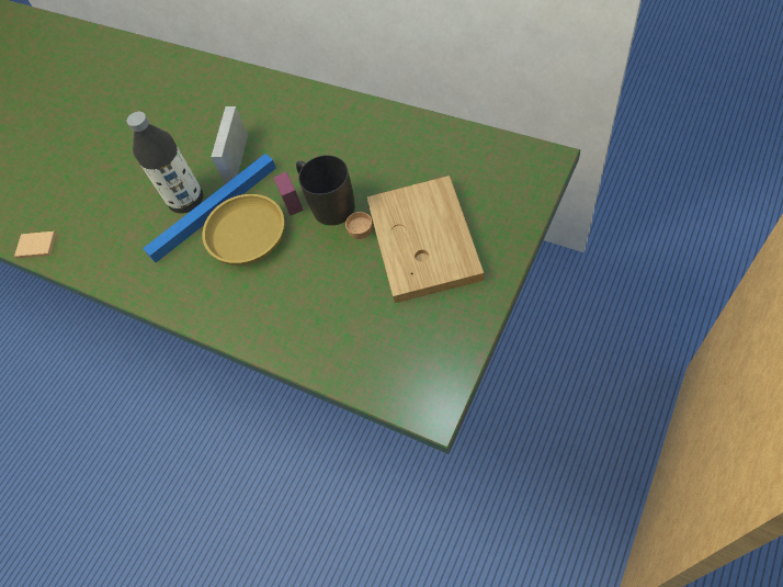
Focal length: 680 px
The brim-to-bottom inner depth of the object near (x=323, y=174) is 85 mm.
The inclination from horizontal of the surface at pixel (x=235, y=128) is 89°.
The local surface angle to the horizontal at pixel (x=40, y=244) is 0°.
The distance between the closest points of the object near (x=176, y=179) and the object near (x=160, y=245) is 20 mm.
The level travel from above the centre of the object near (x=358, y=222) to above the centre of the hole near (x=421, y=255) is 129 mm.
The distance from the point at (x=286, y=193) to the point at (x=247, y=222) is 99 mm.
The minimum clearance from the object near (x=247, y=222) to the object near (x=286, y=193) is 10 mm.
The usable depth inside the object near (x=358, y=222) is 13 mm.
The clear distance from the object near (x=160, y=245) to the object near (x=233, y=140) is 7 mm.
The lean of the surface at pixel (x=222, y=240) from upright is 90°.
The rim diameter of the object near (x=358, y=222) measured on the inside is 42 mm.
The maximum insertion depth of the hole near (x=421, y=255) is 11 mm.
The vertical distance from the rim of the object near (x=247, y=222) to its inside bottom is 18 mm.
